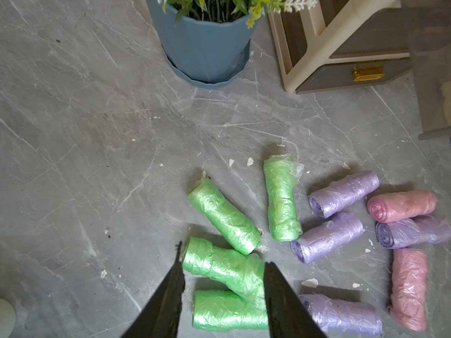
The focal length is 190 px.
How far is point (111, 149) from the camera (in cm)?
25.5
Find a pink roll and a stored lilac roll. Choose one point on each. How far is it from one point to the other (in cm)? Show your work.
Pink roll: pixel (391, 207), depth ~ 28.1 cm
Stored lilac roll: pixel (344, 192), depth ~ 27.1 cm
Difference across the image ~ 8.0 cm
Depth difference = 28.1 - 27.1 = 1.0 cm
Total distance = sqrt(difference across the image**2 + depth difference**2) = sqrt(8.0**2 + 1.0**2) = 8.1 cm
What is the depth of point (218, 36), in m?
0.180
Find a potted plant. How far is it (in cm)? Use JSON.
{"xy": [205, 30], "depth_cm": 17.1}
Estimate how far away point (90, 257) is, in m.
0.236
